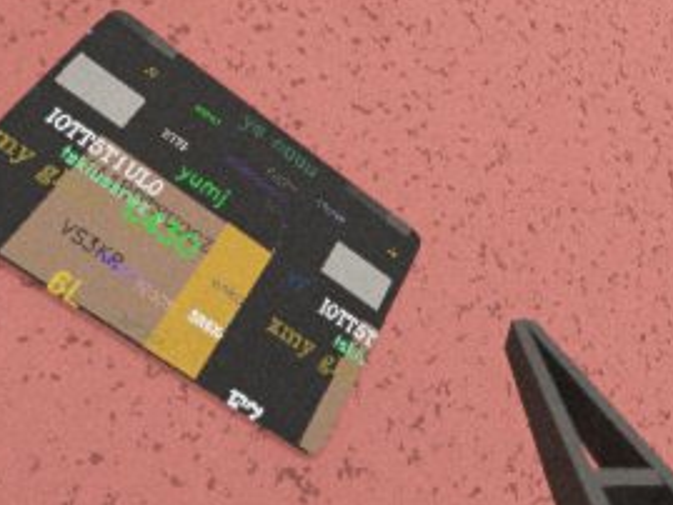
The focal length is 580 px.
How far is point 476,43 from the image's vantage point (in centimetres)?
15.8

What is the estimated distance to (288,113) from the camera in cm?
13.0

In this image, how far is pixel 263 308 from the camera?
0.395 feet

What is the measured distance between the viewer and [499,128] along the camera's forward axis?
0.156 metres

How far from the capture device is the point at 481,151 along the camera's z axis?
0.500ft

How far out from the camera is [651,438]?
0.160m

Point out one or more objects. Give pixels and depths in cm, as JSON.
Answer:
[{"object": "card", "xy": [186, 226], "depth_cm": 11.6}]

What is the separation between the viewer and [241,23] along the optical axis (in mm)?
129
